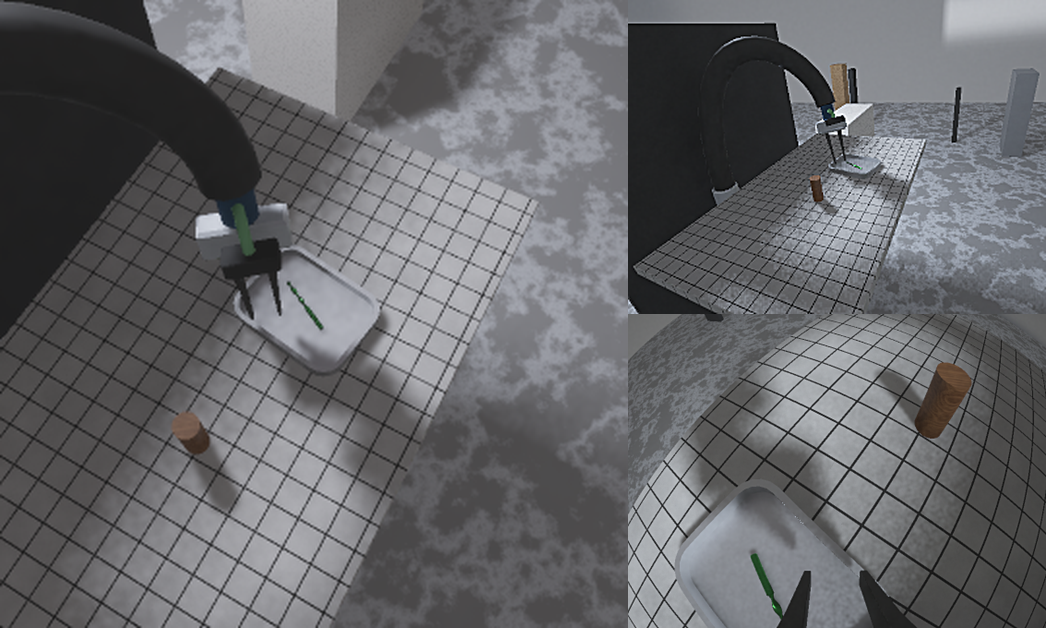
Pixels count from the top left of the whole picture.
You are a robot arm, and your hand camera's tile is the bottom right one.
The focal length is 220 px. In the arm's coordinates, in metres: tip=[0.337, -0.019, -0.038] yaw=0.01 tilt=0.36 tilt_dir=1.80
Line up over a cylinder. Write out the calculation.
Cylinder: at (942, 399)
Where the gripper would land: (836, 575)
Error right in the picture ≈ 0.099 m
Error up in the picture ≈ 0.141 m
Picture right, in the arm's axes = (cos(yaw), sin(yaw)) = (cos(0.01), sin(0.01)) = (1.000, 0.010)
Picture up, in the arm's axes = (-sin(yaw), cos(yaw)) = (-0.010, 1.000)
Move = error right × picture right + error up × picture up = 0.099 × (1.000, 0.010) + 0.141 × (-0.010, 1.000) = (0.098, 0.142) m
New position = tip + move = (0.337, -0.019) + (0.098, 0.142) = (0.435, 0.123) m
Length of the move = √(0.098² + 0.142²) = 0.173 m
Lined up before moving (within 0.02 m)? 0.173 ≥ 0.02, so no
